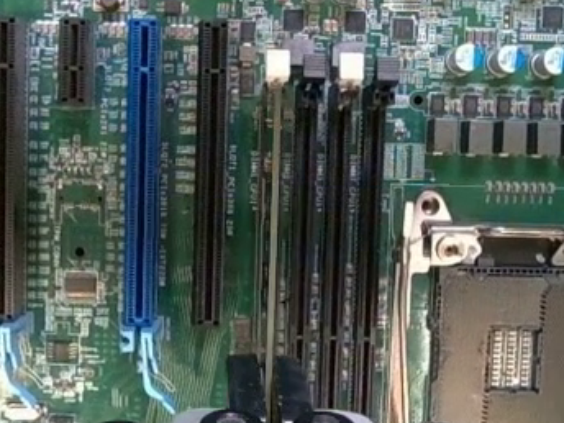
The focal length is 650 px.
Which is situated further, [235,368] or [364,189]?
[364,189]

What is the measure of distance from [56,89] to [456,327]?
14.2cm

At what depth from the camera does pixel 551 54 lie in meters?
0.195

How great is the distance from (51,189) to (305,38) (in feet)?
0.290

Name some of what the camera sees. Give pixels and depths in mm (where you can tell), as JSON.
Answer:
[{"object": "ram", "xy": [274, 236]}, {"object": "CPU socket", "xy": [517, 351], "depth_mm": 209}, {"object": "blue socket", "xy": [143, 169], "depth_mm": 187}]

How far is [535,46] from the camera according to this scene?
0.666ft

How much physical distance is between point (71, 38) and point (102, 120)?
26mm

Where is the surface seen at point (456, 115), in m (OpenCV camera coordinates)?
(0.052, -0.029, 0.202)

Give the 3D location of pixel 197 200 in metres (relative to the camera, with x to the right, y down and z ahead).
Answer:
(-0.025, -0.003, 0.191)

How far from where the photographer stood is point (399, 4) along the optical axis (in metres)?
0.197

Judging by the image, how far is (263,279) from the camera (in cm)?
19.8

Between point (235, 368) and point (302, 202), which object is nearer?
point (235, 368)

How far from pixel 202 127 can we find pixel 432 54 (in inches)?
2.87

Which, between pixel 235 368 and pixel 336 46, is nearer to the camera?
pixel 235 368

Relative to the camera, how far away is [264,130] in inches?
7.68

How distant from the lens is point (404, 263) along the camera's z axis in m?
0.185

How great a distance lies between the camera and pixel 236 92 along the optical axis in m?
0.193

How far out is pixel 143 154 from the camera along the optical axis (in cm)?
18.7
